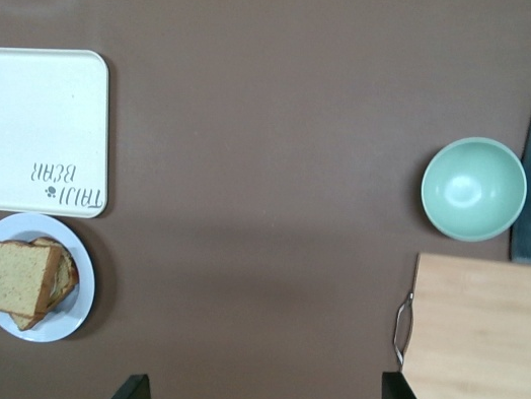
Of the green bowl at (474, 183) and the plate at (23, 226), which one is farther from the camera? plate
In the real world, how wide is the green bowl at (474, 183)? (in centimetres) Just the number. 13.2
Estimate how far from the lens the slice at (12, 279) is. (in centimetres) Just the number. 60.7
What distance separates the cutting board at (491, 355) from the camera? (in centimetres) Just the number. 57.7
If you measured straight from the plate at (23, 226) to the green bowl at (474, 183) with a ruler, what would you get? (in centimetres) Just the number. 71.1
